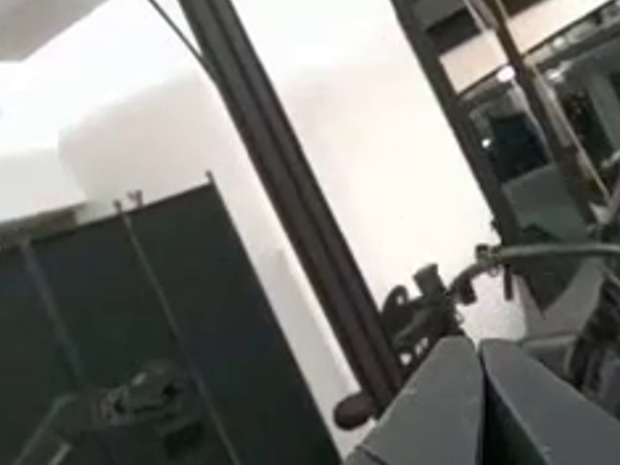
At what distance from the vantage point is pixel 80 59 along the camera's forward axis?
4.43 m

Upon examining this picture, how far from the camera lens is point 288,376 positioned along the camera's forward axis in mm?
3972

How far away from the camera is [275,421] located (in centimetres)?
381.1

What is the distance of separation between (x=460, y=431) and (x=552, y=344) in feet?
1.51

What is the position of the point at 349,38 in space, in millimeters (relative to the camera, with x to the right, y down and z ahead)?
(151, -693, 3088)

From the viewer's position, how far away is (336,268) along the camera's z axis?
72.9 centimetres

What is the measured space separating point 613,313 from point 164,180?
380.1 centimetres

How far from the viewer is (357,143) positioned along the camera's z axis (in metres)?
3.06

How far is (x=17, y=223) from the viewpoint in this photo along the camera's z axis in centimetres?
438.1

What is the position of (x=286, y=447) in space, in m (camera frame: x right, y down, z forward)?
(-0.092, 0.946, 3.810)

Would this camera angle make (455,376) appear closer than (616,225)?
Yes

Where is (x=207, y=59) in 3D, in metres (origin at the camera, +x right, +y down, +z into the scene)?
(-0.085, -0.147, 0.750)

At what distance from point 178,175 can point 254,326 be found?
0.82 meters

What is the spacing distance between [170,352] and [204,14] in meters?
2.96

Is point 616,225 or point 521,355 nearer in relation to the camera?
point 521,355

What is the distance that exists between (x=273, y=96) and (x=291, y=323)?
11.008ft

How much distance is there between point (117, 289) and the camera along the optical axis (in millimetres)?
3507

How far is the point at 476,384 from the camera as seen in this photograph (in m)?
0.09

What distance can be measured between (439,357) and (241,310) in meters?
3.84

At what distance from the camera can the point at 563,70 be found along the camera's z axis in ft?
15.47
